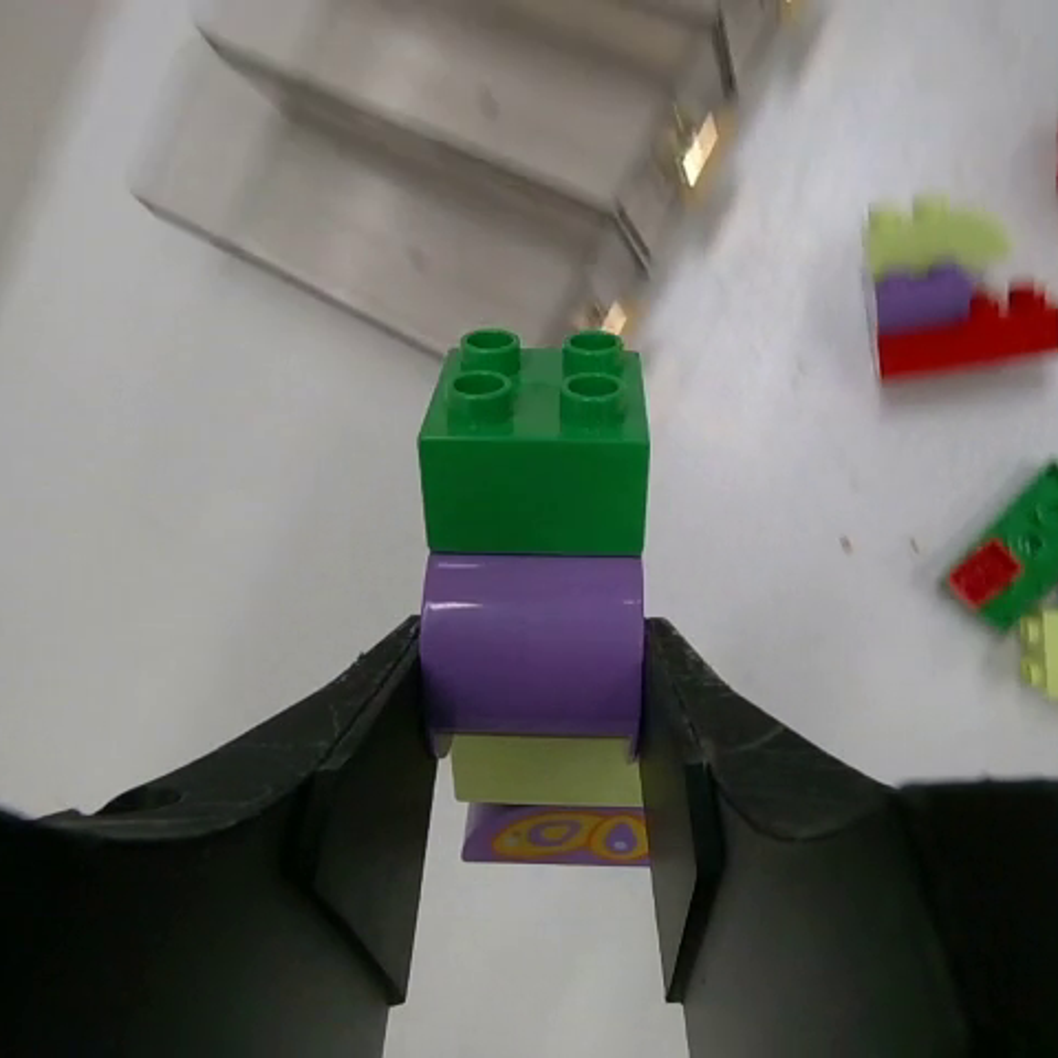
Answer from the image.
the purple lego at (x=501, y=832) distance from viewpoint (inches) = 6.6
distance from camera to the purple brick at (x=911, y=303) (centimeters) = 30.8
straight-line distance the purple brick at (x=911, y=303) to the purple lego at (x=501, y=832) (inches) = 9.5
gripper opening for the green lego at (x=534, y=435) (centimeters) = 3.1
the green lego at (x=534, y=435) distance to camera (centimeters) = 11.7
